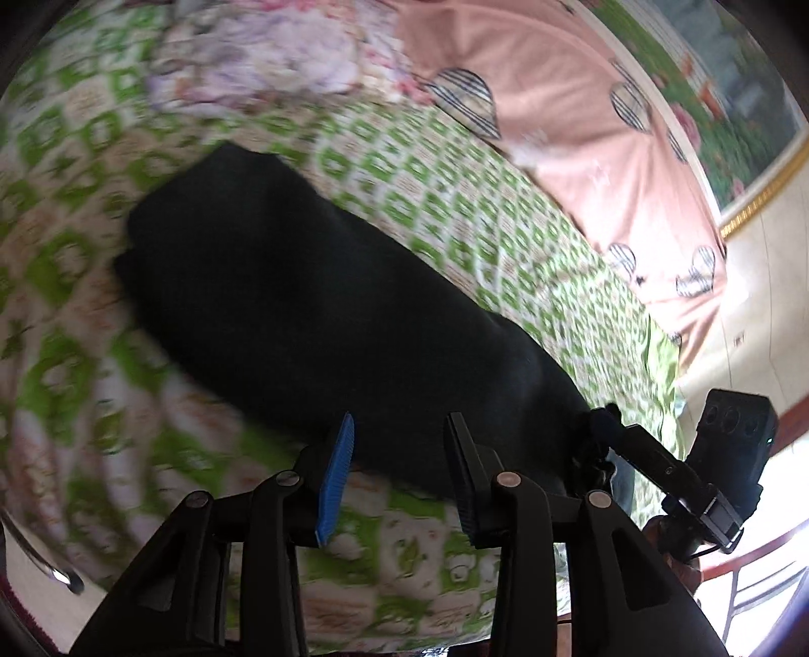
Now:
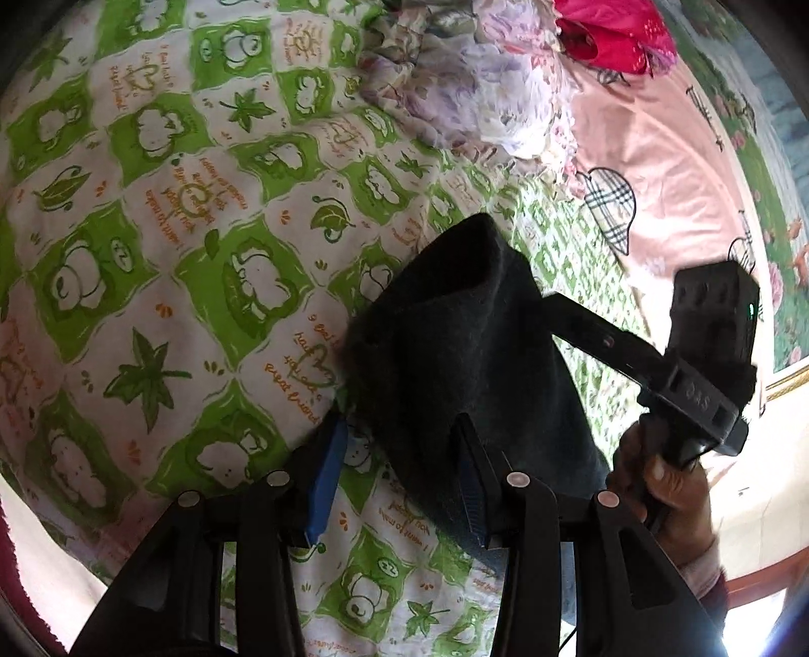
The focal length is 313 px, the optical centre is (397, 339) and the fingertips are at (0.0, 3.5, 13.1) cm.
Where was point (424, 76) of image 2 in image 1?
[202, 69]
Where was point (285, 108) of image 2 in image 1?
[86, 152]
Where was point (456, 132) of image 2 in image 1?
[243, 97]
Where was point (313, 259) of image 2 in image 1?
[100, 234]
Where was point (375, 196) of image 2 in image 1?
[153, 176]
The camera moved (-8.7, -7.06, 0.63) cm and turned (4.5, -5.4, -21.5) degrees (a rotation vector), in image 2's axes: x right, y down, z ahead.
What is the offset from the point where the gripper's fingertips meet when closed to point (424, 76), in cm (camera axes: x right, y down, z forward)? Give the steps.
In image 1: (202, 69)
Lens distortion: too large to triangulate
Depth ≈ 18.7 cm
Right of the camera ≈ 2.2 cm
Down from the camera ≈ -21.5 cm
Offset = (right, down, depth) - fingertips = (2.2, -21.5, 18.7) - (0.0, 3.5, 13.1) = (2.2, -25.0, 5.6) cm
Is that point where the fingertips would close? no
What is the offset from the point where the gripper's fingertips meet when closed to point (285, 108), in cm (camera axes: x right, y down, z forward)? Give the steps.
In image 1: (86, 152)
Lens distortion: too large to triangulate
Depth ≈ 12.1 cm
Right of the camera ≈ -5.8 cm
Down from the camera ≈ -11.9 cm
Offset = (right, down, depth) - fingertips = (-5.8, -11.9, 12.1) - (0.0, 3.5, 13.1) = (-5.8, -15.4, -1.0) cm
Is that point where the fingertips would close? no
